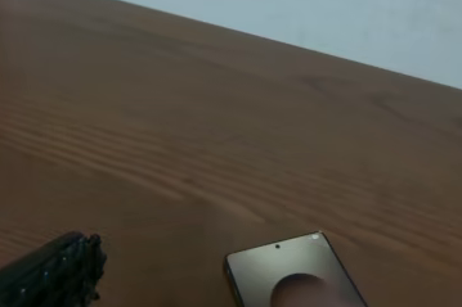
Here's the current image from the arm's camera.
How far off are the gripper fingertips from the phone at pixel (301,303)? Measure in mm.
183 millimeters.
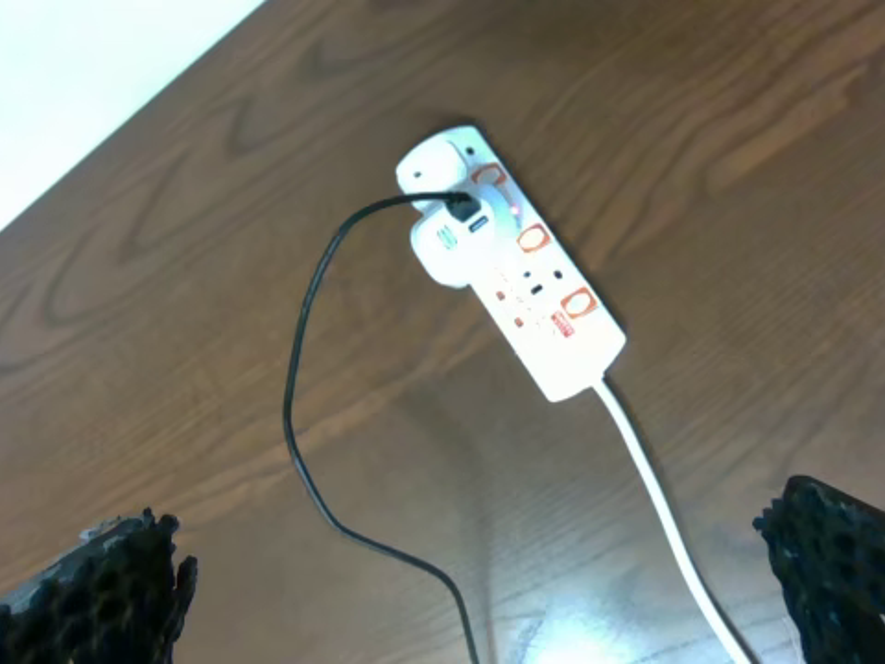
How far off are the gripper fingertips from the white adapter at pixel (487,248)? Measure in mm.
301 millimeters.
